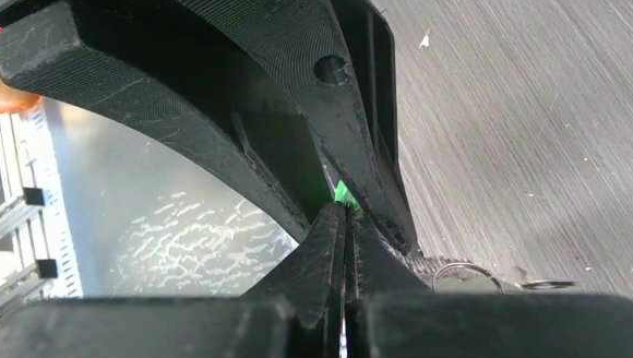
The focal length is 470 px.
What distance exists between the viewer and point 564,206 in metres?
0.402

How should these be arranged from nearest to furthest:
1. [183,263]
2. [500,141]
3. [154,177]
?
1. [500,141]
2. [183,263]
3. [154,177]

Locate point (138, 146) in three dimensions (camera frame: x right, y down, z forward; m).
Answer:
(-0.242, -0.045, 0.665)

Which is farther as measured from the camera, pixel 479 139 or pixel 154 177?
pixel 154 177

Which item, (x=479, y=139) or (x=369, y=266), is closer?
(x=369, y=266)

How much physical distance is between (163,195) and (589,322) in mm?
636

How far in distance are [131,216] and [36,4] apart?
599 mm

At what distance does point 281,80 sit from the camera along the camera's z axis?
11.0 centimetres

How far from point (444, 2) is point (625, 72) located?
0.616ft

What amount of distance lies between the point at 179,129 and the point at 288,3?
48 millimetres

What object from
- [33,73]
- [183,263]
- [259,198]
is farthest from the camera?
[183,263]

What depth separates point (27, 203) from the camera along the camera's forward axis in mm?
731

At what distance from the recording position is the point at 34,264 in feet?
2.294

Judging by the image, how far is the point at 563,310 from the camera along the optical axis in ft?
0.109

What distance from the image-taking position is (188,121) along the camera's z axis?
118 mm

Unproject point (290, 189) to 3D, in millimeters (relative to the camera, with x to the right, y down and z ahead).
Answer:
(-7, 3, 143)

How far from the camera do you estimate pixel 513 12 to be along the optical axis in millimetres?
442

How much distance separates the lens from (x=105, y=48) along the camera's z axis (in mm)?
93

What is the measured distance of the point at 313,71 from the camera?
0.109m

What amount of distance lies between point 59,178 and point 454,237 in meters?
0.596

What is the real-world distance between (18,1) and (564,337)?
10.3 centimetres

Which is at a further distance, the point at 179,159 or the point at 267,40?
the point at 179,159

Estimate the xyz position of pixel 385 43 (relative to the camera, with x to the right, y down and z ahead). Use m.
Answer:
(0.022, -0.044, 0.149)
